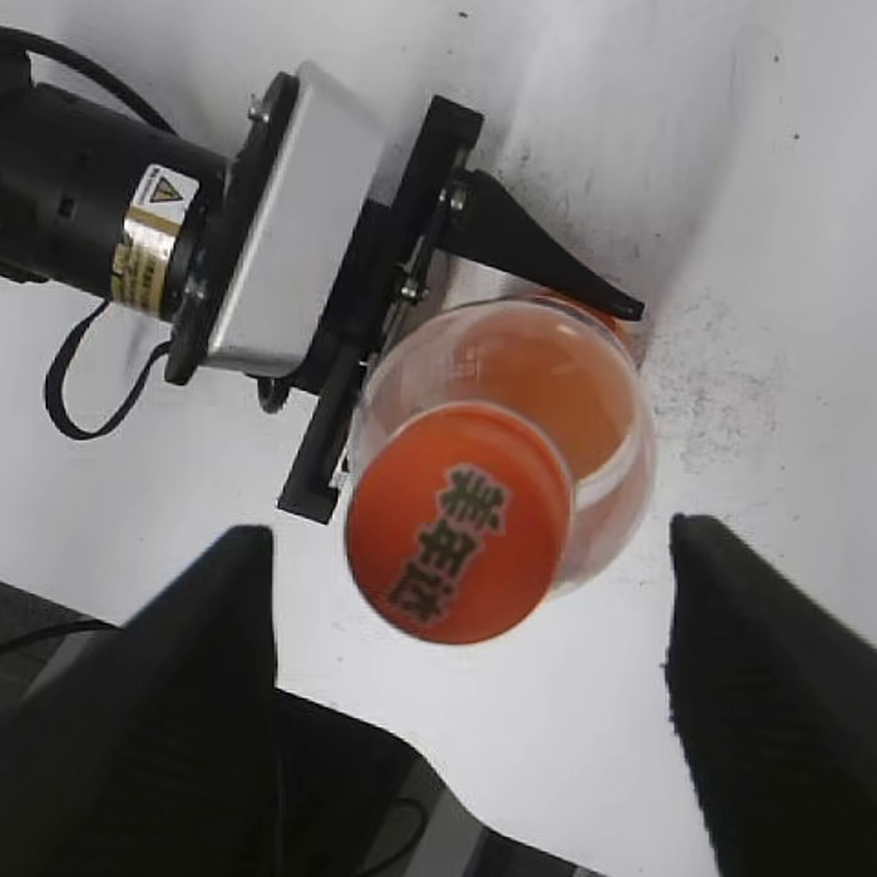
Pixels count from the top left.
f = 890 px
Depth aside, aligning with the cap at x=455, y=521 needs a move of 0.002 meters left and 0.013 meters up.
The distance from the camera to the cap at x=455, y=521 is 0.114 meters.
